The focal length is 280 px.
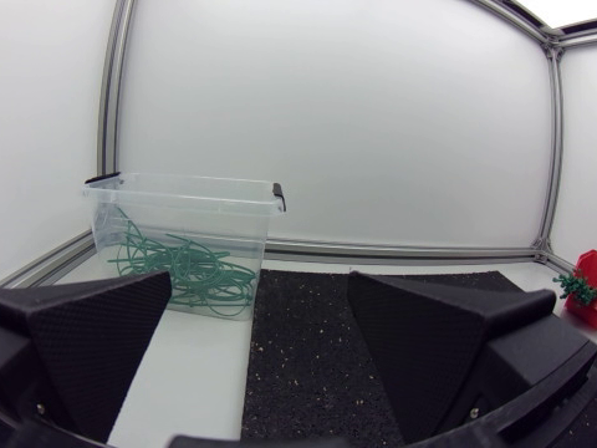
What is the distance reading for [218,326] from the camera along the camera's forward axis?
35.1 cm

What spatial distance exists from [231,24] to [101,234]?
51.3 centimetres

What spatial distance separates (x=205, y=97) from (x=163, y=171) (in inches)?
7.58

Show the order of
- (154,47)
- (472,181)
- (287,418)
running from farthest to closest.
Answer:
(472,181) > (154,47) > (287,418)

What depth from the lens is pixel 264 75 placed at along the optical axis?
1.779 ft

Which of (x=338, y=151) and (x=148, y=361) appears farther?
(x=338, y=151)

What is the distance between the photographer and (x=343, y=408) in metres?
0.232

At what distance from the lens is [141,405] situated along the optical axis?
0.199 m

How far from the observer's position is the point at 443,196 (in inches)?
26.14

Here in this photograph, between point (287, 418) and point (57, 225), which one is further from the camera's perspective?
point (57, 225)

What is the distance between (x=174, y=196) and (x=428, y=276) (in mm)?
521

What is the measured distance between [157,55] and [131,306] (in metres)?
0.644

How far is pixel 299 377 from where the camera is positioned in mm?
271

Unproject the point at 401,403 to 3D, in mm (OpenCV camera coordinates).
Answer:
(36, 59, 76)

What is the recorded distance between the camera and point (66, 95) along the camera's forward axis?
351 mm

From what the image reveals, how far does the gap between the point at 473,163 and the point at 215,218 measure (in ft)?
2.234

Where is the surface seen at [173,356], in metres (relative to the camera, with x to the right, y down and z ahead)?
(-0.138, 0.157, 0.277)

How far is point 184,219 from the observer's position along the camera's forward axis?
12.37 inches

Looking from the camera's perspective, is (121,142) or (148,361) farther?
(121,142)

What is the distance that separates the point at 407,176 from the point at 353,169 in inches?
5.48

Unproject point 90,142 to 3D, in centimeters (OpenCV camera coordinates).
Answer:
(-44.7, -17.2, 47.0)

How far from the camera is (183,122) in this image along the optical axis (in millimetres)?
552

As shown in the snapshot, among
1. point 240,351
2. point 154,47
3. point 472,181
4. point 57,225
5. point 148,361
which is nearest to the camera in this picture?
point 148,361
